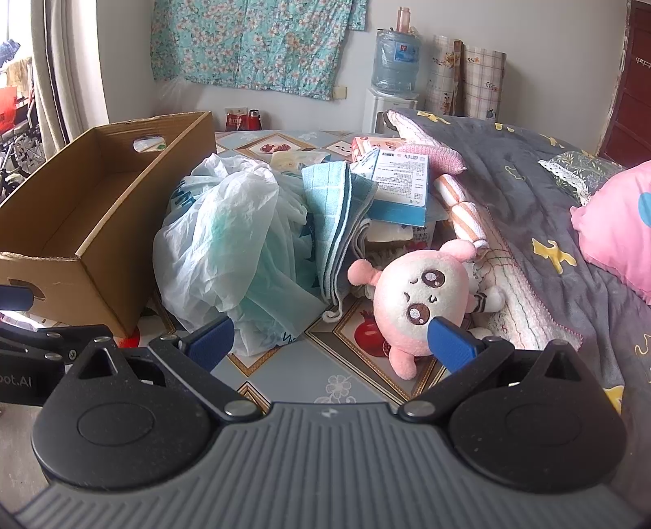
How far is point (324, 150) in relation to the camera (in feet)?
2.052

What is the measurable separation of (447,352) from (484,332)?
191 mm

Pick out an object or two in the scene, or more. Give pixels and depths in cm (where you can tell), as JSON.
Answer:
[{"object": "pink plush toy", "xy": [419, 301], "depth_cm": 23.8}, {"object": "striped roll", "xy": [460, 204], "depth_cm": 33.9}, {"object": "folded blue towel", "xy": [338, 220], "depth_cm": 29.2}, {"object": "grey quilt", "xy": [529, 195], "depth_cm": 45.7}, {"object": "pale plastic bag", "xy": [232, 244], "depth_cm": 24.5}, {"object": "pink pillow", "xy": [619, 220]}]

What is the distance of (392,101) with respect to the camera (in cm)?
162.9

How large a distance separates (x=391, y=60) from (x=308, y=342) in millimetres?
1647

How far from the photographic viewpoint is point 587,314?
0.264m

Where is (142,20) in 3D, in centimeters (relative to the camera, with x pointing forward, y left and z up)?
(123.4, 120.0, 144.9)

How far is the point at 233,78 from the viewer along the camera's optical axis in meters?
1.673

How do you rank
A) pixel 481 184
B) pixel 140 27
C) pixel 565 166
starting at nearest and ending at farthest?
pixel 481 184, pixel 565 166, pixel 140 27

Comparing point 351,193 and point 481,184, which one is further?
point 481,184

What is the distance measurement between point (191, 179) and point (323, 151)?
36.0cm

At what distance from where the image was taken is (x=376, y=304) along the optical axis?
268mm

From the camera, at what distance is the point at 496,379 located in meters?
0.072

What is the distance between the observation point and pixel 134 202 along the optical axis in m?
0.262

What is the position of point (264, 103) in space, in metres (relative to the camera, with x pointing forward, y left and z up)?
(1.825, 0.440, 0.950)

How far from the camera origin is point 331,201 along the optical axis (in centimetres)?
30.8

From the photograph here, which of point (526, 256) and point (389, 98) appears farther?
point (389, 98)

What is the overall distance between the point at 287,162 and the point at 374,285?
37.2 cm
